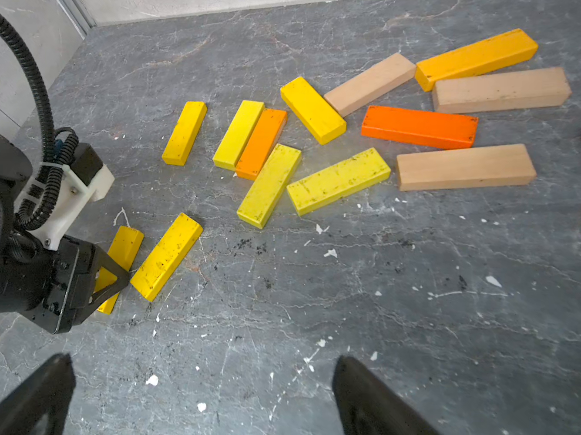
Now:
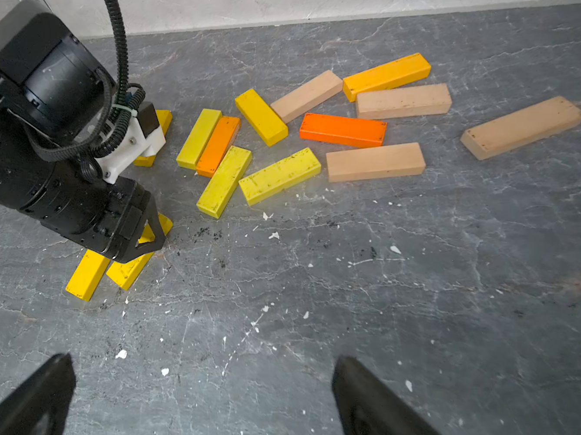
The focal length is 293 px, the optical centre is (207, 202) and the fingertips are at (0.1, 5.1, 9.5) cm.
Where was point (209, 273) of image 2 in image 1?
[252, 294]
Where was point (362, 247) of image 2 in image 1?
[446, 274]
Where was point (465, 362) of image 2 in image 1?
out of view
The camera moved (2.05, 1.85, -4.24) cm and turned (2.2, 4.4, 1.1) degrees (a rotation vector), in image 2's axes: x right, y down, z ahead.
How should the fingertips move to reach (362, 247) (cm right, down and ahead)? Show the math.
In image 1: (446, 274)
Lens distortion: small
Without the rotation = (446, 274) rotated by (-2.2, -4.4, -1.1) degrees = (414, 277)
Disparity in x = 414 - 362 = 52 px
Pixels from centre = 414 - 207 = 207 px
Depth = (focal length * move right - pixels from centre * move ahead) / disparity = (293 * 2.05 - 207 * (-4.24)) / 52 = (600.65 - (-877.68)) / 52 = 1478.33 / 52 = 28.4 cm
Right of the camera ~ 15.1 cm
Down from the camera ~ 4.1 cm
From the fingertips = (right, down, depth) - fingertips = (15.1, 4.1, 28.4) - (0.1, 5.1, 9.5) = (15.0, -1.0, 18.9) cm
Would the fingertips close on that exact spot? no
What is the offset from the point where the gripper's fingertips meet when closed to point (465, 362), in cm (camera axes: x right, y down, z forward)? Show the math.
In image 1: out of view, so can't triangulate
Estimated depth ~ 22.4 cm
Right of the camera ~ 19.9 cm
Down from the camera ~ 11.5 cm
From the fingertips = (right, down, depth) - fingertips = (19.9, 11.5, 22.4) - (0.1, 5.1, 9.5) = (19.8, 6.4, 12.9) cm
Would the fingertips close on that exact spot? no
